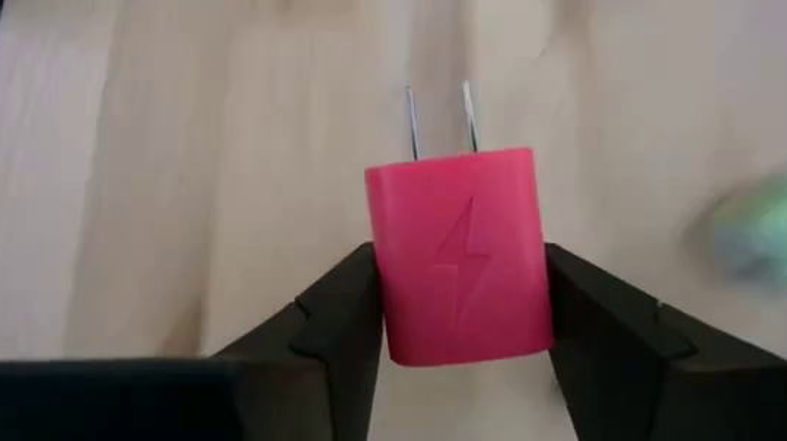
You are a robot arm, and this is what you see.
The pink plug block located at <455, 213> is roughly 30 millimeters across.
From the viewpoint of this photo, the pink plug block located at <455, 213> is 85 millimeters away.
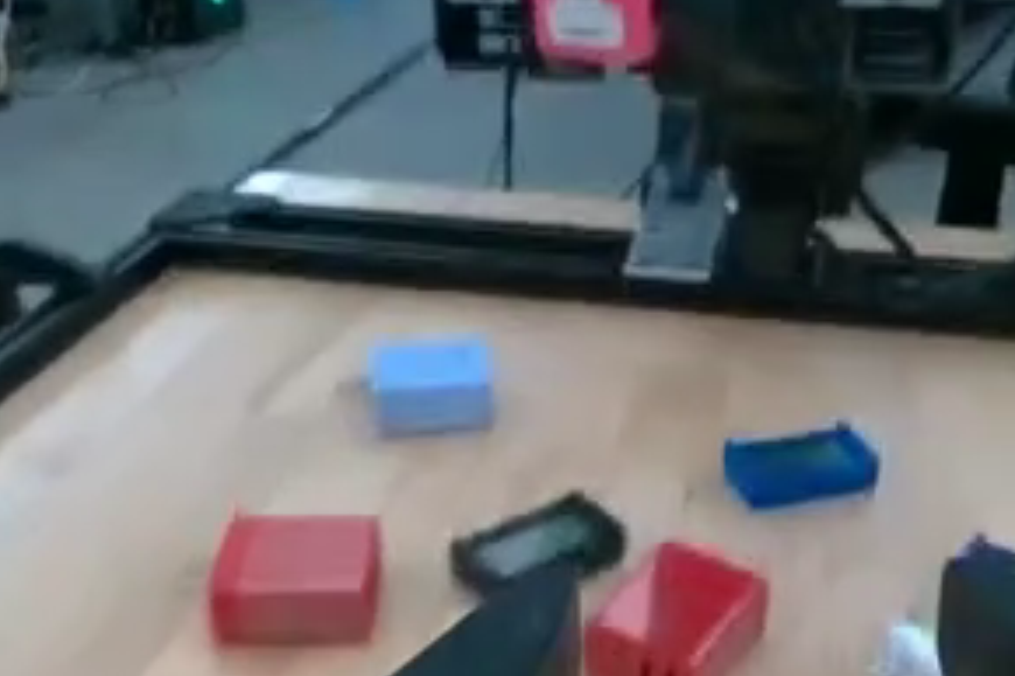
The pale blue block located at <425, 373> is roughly 55 millimeters across.
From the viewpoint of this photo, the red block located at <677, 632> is 385 millimeters away.
